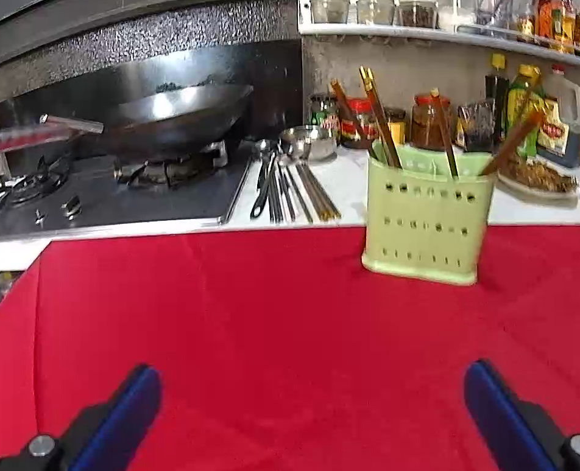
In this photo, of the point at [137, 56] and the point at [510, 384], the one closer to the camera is the point at [510, 384].
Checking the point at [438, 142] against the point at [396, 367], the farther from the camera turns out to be the point at [438, 142].
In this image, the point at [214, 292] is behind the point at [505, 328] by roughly 0.086 meters.
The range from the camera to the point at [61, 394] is 0.288 meters.
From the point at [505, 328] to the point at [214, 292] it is 0.318 meters.
